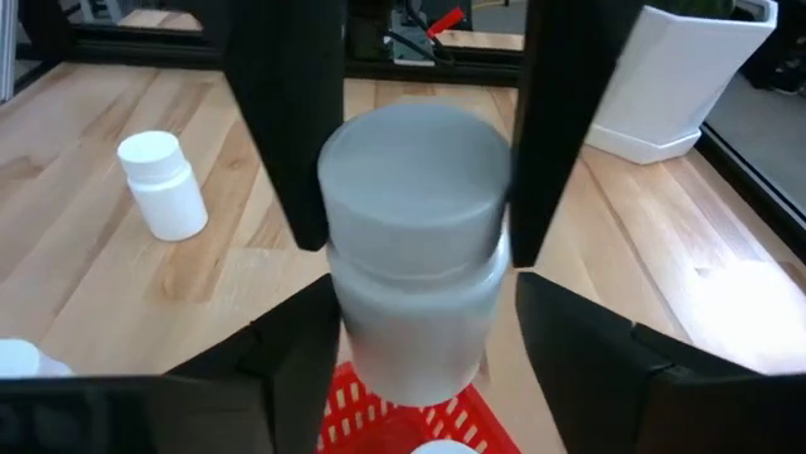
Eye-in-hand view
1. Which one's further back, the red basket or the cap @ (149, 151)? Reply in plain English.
Ranking the red basket and the cap @ (149, 151) by depth, the farther comes out as the cap.
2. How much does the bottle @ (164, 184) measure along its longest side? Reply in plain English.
The actual length of the bottle @ (164, 184) is close to 7.7 centimetres.
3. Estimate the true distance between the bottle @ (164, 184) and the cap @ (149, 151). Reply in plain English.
Measured in 3D, the distance from the bottle @ (164, 184) to the cap @ (149, 151) is 2.2 centimetres.
